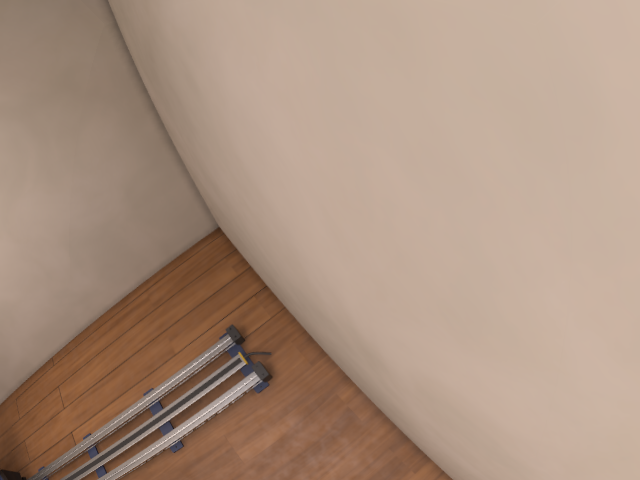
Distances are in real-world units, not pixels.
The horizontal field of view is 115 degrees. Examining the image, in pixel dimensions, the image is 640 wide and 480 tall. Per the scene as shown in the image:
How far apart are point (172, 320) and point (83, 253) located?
1.717ft

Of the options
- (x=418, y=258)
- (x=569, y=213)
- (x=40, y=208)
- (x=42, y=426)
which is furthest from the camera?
(x=42, y=426)

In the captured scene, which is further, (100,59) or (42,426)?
(42,426)

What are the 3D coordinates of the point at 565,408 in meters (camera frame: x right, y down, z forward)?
(0.187, 0.128, 0.168)

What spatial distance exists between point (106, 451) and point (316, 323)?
114.3 cm

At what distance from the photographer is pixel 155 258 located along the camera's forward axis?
4.825 ft

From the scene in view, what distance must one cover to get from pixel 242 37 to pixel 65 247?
4.439 feet

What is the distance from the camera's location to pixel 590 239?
103 mm

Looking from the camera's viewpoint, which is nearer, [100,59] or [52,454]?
[100,59]

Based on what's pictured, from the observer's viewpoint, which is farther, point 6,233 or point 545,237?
point 6,233

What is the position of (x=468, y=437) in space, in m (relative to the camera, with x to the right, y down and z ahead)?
(0.236, 0.313, 0.401)

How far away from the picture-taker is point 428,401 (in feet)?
1.495

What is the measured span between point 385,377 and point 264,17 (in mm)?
627

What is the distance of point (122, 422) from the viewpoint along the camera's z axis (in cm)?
102.2

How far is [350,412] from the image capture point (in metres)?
1.031

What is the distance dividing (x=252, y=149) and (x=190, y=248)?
4.381 ft

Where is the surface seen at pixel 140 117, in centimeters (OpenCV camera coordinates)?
(-69.0, -47.1, 103.1)

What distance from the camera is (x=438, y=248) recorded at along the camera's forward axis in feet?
0.677

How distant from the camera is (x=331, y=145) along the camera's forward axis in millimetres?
238

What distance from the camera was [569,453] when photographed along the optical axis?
0.186 meters

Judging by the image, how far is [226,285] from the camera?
4.668 feet

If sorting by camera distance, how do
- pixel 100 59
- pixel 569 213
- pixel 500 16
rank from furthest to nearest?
pixel 100 59
pixel 569 213
pixel 500 16

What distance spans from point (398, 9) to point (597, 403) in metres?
0.261
